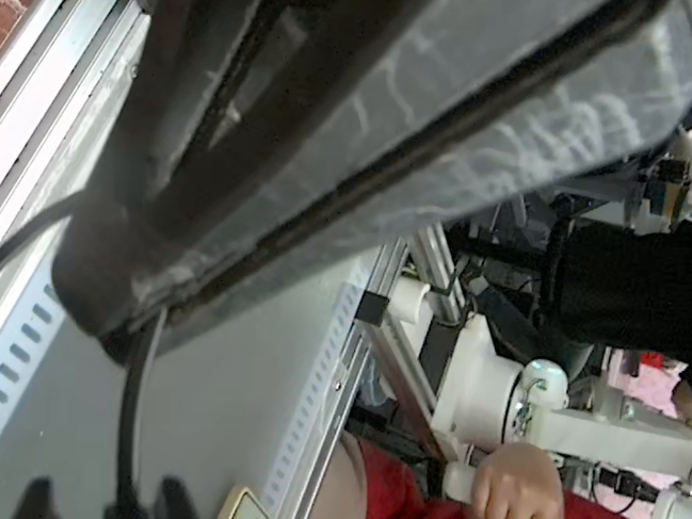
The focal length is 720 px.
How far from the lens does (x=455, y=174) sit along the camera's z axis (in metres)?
0.10

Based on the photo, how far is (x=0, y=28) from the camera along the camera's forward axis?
0.30 meters

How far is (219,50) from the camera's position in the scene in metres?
0.11

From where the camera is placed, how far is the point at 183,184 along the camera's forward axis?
86 millimetres

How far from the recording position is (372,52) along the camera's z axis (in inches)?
3.13

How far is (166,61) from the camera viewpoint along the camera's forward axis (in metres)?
0.10

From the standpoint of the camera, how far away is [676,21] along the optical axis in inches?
3.82

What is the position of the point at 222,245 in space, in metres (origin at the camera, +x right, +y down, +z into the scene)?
(-0.015, -0.001, 0.087)

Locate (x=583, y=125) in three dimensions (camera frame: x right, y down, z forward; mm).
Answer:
(27, -16, 101)

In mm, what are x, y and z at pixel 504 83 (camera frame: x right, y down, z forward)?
(18, -20, 94)

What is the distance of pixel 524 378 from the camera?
1082 millimetres

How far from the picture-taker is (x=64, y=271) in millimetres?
91

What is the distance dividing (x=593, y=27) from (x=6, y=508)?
0.39 meters
